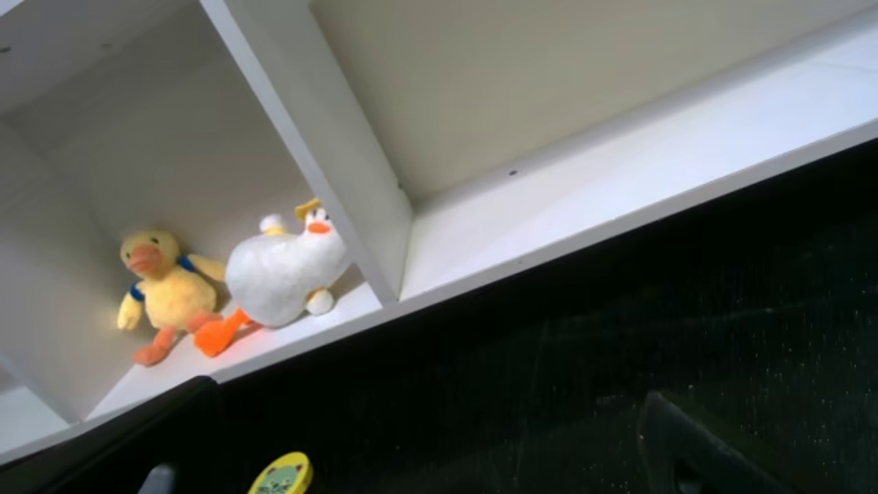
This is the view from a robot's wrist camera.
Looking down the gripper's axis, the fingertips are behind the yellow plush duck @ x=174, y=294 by 11.5 inches.
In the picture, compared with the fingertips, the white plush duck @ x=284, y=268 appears higher.
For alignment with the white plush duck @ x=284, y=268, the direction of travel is left.
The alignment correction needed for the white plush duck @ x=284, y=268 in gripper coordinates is 4.8 inches to the left and 4.0 inches down.
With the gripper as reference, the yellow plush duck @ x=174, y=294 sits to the left.
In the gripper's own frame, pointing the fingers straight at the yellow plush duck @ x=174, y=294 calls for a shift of 10.4 inches to the left and 6.8 inches down.
